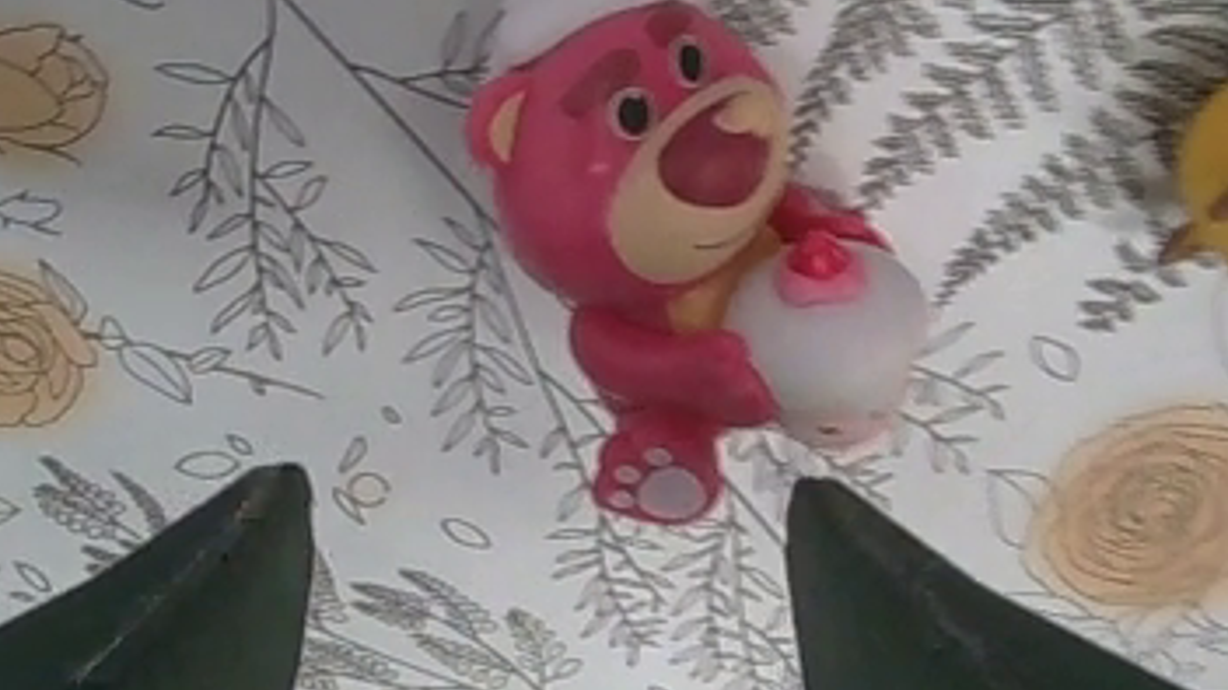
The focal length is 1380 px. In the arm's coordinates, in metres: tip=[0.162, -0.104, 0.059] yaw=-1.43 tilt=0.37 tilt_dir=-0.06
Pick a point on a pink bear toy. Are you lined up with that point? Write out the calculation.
Pink bear toy: at (627, 120)
Going straight down, the gripper lands at: (524, 311)
Offset right in the picture ~ 0.010 m
Offset up in the picture ~ 0.038 m
Picture right, in the arm's axes = (cos(yaw), sin(yaw)) = (cos(-1.43), sin(-1.43)) = (0.140, -0.990)
Picture up, in the arm's axes = (-sin(yaw), cos(yaw)) = (0.990, 0.140)
Move = offset right * picture right + offset up * picture up = 0.010 * (0.140, -0.990) + 0.038 * (0.990, 0.140) = (0.039, -0.005) m
New position = tip + move = (0.162, -0.104) + (0.039, -0.005) = (0.201, -0.109) m
Length of the move = sqrt(0.039**2 + (-0.005)**2) = 0.039 m
Lined up (within 0.02 m)? 0.039 >= 0.02, so no
